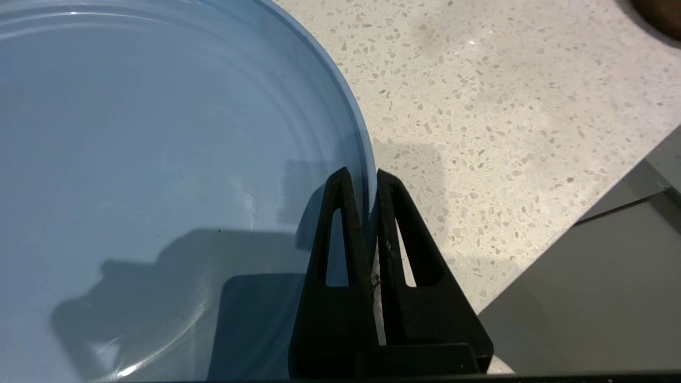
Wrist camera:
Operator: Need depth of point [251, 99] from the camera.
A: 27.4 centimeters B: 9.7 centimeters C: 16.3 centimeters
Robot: C
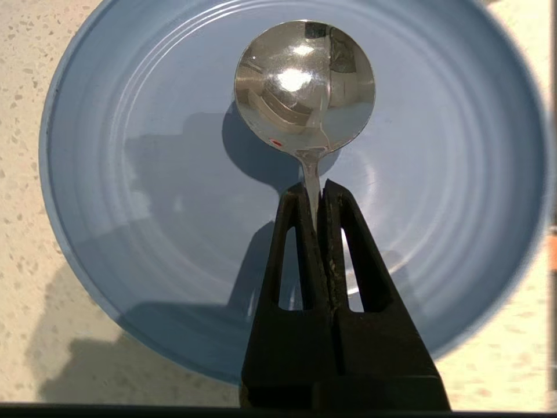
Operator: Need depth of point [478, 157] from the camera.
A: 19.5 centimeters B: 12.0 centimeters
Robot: A
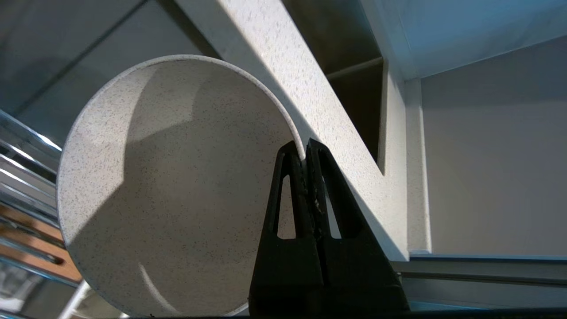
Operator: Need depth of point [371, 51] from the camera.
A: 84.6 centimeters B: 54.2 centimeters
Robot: A
